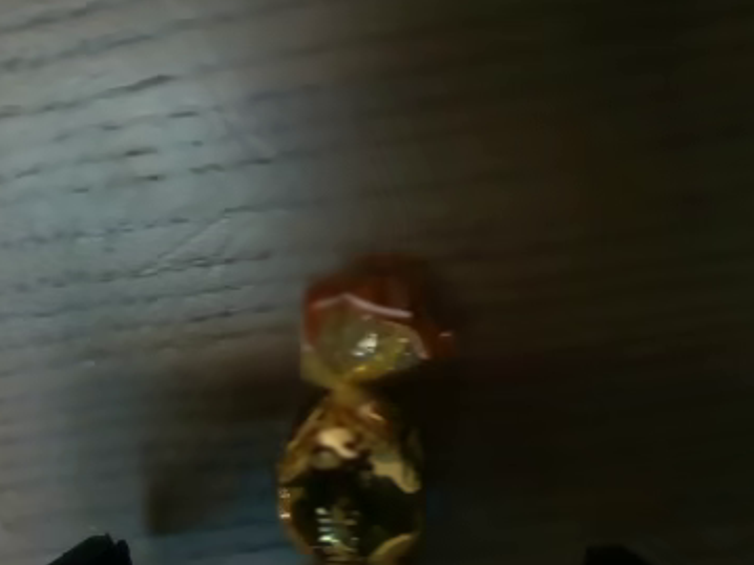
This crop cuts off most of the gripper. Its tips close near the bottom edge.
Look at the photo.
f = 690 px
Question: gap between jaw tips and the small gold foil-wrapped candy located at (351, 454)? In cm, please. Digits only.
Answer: 1.6

